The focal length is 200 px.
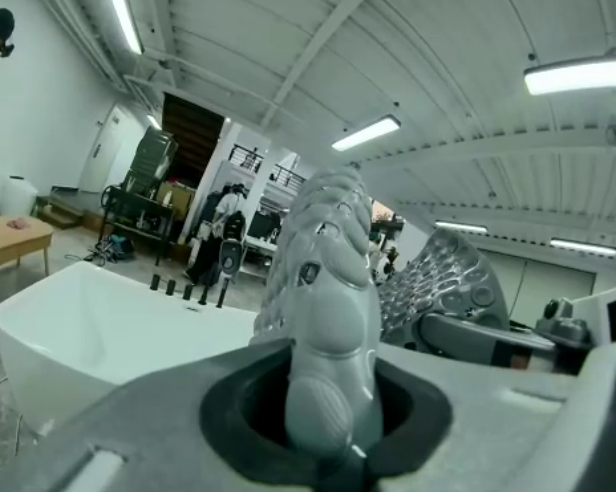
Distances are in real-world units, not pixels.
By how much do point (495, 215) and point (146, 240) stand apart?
582.2 centimetres

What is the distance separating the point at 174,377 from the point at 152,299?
120.8cm

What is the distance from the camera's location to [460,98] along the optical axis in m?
1.265

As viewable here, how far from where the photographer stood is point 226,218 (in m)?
2.429

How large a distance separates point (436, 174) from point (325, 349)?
350.7 centimetres

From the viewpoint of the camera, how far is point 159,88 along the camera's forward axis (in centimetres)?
236.2

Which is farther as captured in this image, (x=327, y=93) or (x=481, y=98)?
(x=327, y=93)

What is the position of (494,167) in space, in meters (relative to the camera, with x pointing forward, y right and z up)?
(1.835, 2.350, 0.981)

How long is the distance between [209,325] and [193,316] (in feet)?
0.340

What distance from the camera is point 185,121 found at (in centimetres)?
318.4

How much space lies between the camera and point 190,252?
304.8 centimetres

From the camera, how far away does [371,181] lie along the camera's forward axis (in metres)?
4.089

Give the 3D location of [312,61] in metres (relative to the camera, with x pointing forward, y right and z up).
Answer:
(1.578, 0.021, 1.865)

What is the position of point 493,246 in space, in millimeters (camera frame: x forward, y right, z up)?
(3867, 4607, -41)

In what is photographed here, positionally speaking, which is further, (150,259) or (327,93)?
(150,259)

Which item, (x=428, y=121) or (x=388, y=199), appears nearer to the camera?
(x=428, y=121)

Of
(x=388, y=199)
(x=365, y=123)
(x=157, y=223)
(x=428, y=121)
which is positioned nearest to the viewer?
(x=428, y=121)

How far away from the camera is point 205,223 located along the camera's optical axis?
276.9 centimetres

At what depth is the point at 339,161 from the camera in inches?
149.45

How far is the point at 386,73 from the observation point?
1.402 meters

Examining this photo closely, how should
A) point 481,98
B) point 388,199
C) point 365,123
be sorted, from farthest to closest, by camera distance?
point 388,199 → point 365,123 → point 481,98

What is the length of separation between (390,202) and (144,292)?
4654mm

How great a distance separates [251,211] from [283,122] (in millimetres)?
1610
